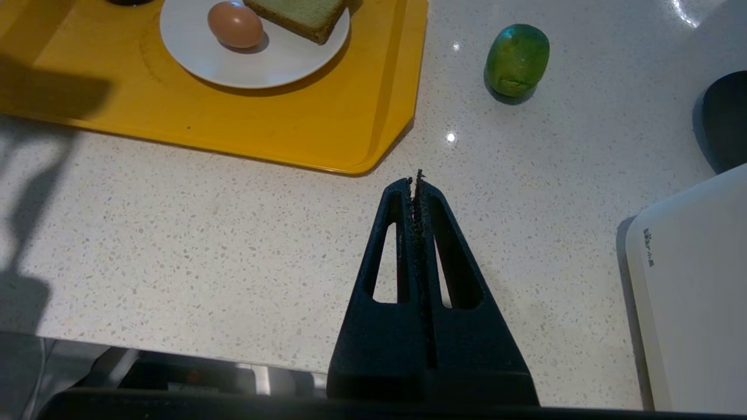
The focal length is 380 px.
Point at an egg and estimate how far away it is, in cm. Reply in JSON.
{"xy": [234, 22], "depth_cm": 34.8}
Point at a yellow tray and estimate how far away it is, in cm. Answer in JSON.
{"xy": [91, 76], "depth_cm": 36.1}
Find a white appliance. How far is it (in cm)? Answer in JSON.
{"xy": [686, 241], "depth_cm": 25.0}
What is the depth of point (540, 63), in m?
0.324
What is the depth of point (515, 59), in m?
0.325
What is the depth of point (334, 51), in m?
0.358
